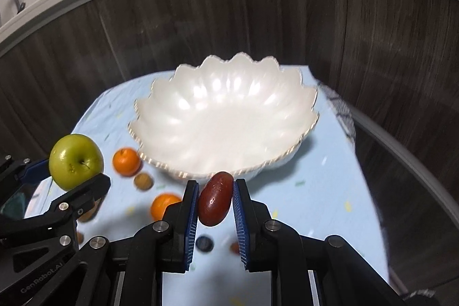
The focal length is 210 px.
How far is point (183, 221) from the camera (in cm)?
7.8
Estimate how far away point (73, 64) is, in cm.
48.2
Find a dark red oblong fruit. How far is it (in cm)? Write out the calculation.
Position in the image: (214, 199)
Edge pixels: (199, 195), (230, 202)
Size in pixels = sqrt((230 - 199)^2 + (202 - 195)^2) = 32 px
True size ≈ 1.7 cm
Depth = focal length * true size / size in pixels = 210 * 1.7 / 32 = 11.2 cm
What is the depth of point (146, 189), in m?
0.288
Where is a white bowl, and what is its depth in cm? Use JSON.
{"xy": [239, 116], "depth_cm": 36.2}
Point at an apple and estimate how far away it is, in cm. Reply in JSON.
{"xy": [76, 159], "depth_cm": 12.8}
